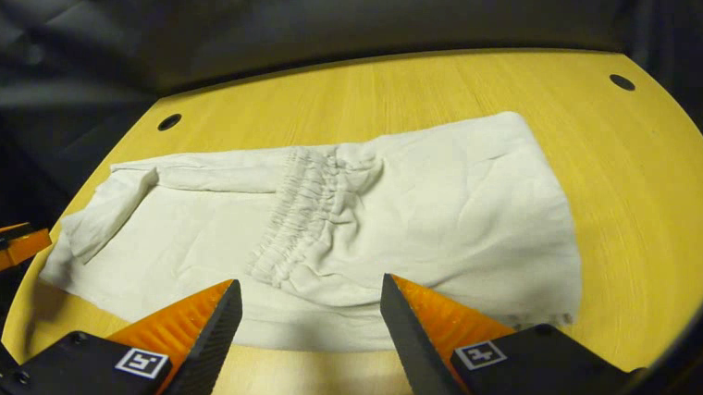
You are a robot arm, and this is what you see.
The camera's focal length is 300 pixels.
How far off is pixel (185, 332) from whoever took this picture? 8.8 centimeters.
How far off is pixel (208, 80) from whoever took this picture? 47.7 centimeters.
How far off is pixel (411, 306) from whoever took this picture? 11.9 centimeters.
How far off is pixel (147, 334) from whoever took this picture? 8.0 centimeters.
How far off is pixel (216, 53) from whoever took this picture? 42.3 centimeters.
